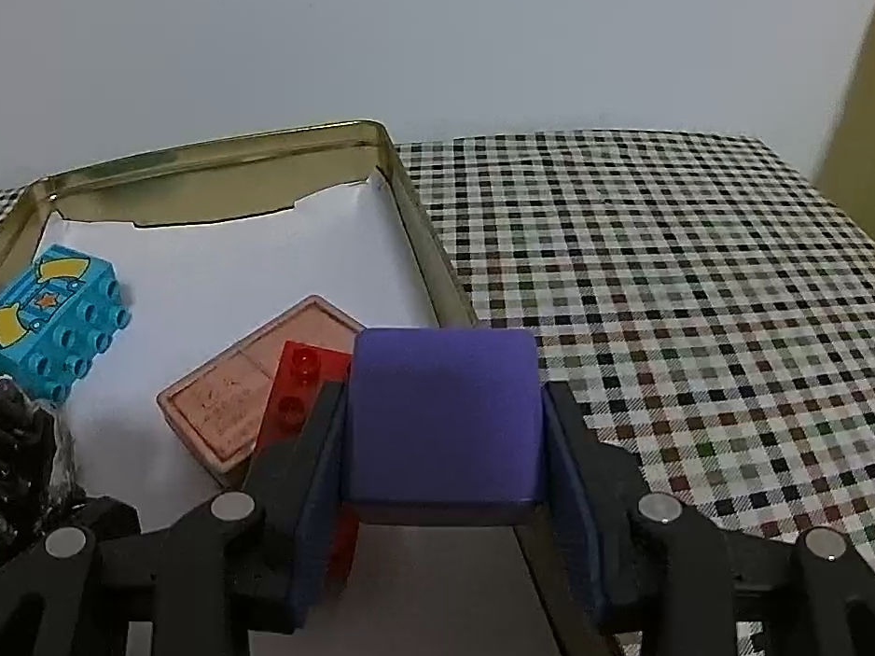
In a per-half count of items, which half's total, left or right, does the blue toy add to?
left

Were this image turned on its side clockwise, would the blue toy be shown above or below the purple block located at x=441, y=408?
above

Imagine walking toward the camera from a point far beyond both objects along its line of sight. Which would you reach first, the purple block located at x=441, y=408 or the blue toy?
the blue toy

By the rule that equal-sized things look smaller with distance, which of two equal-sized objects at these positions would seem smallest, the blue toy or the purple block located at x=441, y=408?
the blue toy

